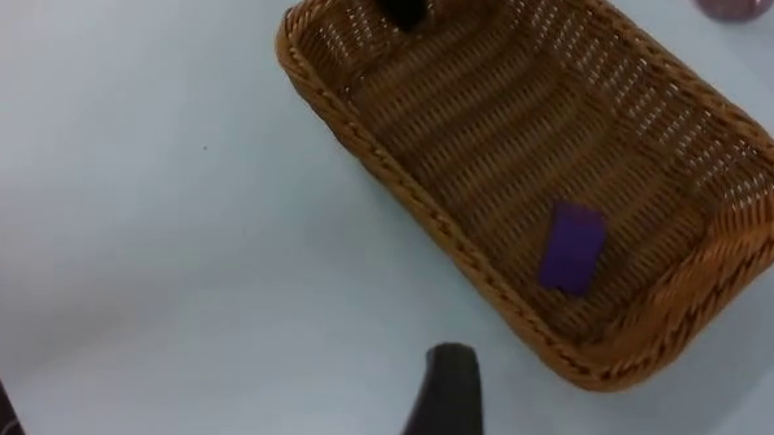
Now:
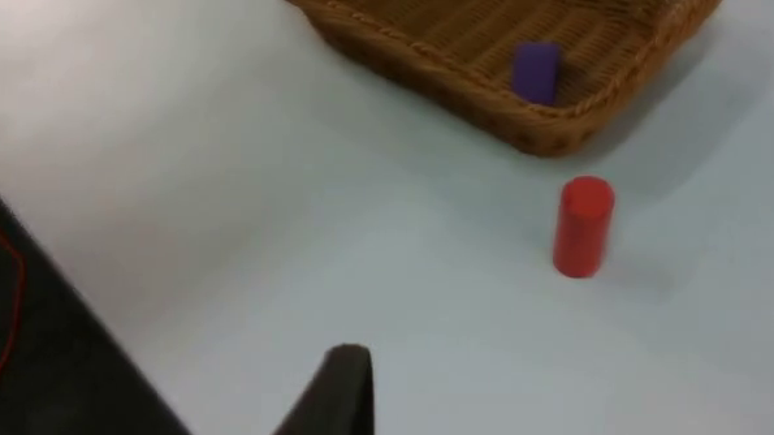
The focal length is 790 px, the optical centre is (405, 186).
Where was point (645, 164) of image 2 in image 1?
[668, 394]
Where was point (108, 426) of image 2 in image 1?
hidden
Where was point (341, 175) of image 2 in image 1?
[326, 335]
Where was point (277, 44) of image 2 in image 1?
[281, 122]
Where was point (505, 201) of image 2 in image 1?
[504, 413]
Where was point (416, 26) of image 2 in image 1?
[445, 137]
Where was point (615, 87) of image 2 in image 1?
[658, 345]
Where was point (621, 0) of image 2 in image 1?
[685, 162]
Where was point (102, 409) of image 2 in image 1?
hidden
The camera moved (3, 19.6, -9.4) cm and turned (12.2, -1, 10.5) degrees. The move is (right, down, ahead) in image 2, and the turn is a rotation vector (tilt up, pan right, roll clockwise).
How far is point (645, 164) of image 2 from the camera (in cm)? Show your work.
Match in image 1: (668, 394)
Lens distortion: small
Corrected for the turn = (668, 394) rotated by (-12.2, 1, -10.5) degrees = (757, 529)
Parallax in y = 529 - 164 = 365 px
Pixels from centre = 529 - 186 = 343 px
Depth = (focal length * move down - pixels from centre * move ahead) / parallax = (790 * 19.6 - 343 * (-9.4)) / 365 = (15484 - (-3224.2)) / 365 = 18708.2 / 365 = 51.3 cm
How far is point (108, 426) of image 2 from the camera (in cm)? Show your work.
Match in image 1: hidden, so can't triangulate
Depth by eye ≈ 124.6 cm
